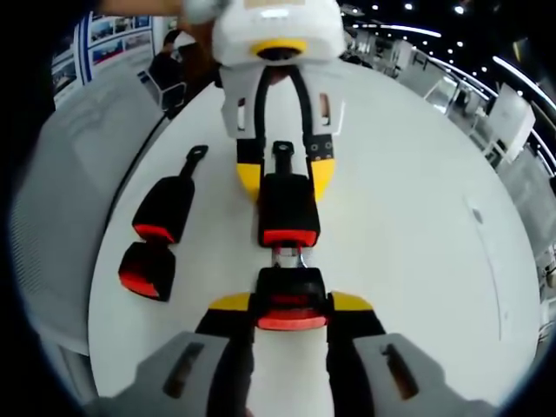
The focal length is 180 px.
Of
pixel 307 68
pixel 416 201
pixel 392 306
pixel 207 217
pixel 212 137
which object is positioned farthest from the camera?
pixel 212 137

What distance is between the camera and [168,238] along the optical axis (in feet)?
0.46

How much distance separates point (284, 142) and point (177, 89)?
69.83 inches

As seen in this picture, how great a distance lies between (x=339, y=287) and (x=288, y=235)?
0.06m

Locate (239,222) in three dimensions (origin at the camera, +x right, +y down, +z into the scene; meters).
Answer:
(-0.044, 0.010, 0.174)

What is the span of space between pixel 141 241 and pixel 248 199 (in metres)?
0.13

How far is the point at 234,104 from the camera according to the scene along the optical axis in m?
0.12

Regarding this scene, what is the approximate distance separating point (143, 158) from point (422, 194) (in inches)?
17.58

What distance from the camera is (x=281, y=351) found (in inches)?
4.36

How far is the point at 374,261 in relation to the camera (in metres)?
0.16

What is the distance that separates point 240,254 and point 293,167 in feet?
0.41

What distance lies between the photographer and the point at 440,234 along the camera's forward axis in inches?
7.10

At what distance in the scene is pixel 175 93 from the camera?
1241 millimetres

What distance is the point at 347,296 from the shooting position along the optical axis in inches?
3.82

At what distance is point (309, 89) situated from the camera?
11.2 centimetres

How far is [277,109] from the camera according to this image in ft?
1.08

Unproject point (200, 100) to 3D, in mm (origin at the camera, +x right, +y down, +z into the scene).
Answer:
(-212, -282, 364)

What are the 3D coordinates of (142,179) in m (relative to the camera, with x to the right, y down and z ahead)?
(-0.202, -0.047, 0.202)

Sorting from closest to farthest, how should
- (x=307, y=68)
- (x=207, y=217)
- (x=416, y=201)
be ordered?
(x=307, y=68)
(x=207, y=217)
(x=416, y=201)

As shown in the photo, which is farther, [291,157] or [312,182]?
[291,157]

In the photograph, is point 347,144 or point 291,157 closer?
point 291,157

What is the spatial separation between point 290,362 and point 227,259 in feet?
0.34
